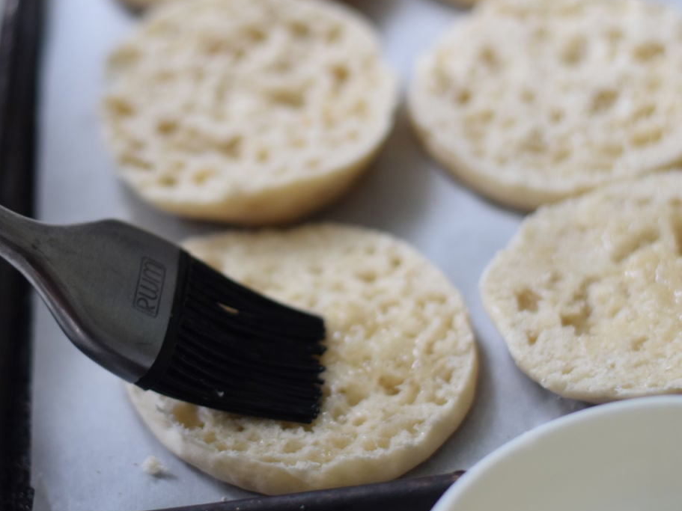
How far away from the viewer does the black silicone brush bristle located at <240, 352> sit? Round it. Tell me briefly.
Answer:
The black silicone brush bristle located at <240, 352> lies at roughly 31 cm from the camera.
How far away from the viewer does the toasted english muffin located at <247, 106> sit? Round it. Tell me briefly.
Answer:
The toasted english muffin located at <247, 106> lies at roughly 39 cm from the camera.
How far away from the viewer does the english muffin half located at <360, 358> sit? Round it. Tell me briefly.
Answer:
The english muffin half located at <360, 358> lies at roughly 32 cm from the camera.
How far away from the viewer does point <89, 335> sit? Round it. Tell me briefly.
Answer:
Point <89, 335> lies at roughly 29 cm from the camera.
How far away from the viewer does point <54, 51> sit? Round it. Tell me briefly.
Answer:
Point <54, 51> lies at roughly 45 cm from the camera.
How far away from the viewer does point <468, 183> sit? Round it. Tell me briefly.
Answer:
Point <468, 183> lies at roughly 37 cm from the camera.
